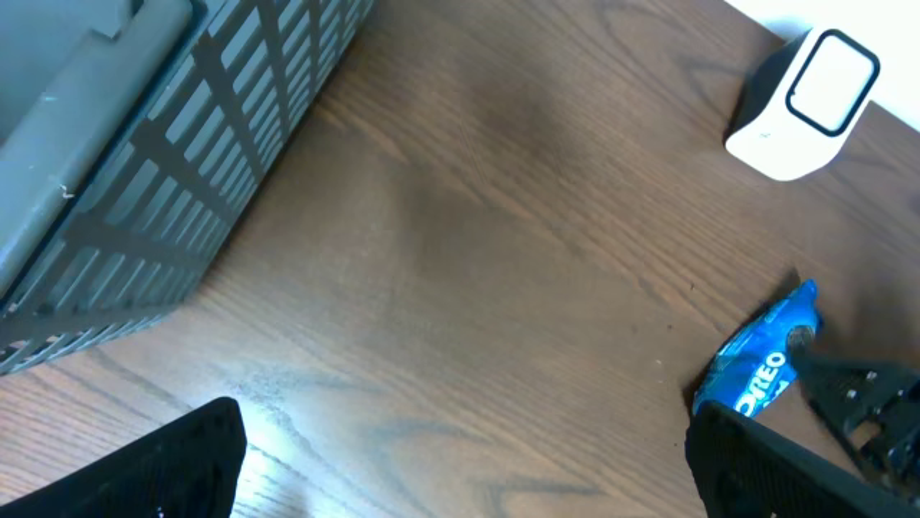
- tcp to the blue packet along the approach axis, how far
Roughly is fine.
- Looks like 26 cm.
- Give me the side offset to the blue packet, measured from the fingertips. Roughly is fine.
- That's 26 cm right.
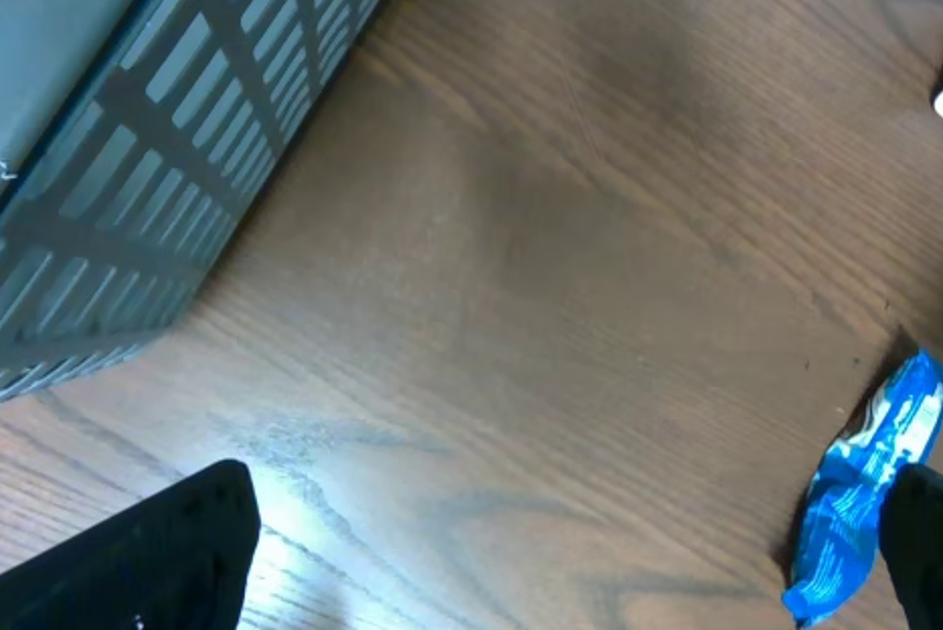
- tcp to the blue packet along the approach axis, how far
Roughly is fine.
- Looks like 25 cm.
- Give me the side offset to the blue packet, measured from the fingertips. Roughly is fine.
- That's 19 cm right.
